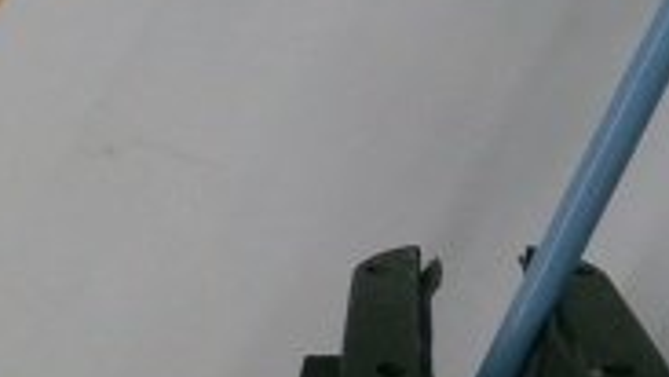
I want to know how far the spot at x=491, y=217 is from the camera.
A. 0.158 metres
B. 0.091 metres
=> A
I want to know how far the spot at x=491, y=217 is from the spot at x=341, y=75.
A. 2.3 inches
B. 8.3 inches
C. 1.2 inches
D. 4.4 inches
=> A
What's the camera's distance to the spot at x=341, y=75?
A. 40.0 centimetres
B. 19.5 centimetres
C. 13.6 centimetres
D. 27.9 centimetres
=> B
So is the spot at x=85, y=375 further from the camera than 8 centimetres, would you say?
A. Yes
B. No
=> A
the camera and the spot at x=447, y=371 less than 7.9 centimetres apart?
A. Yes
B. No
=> B
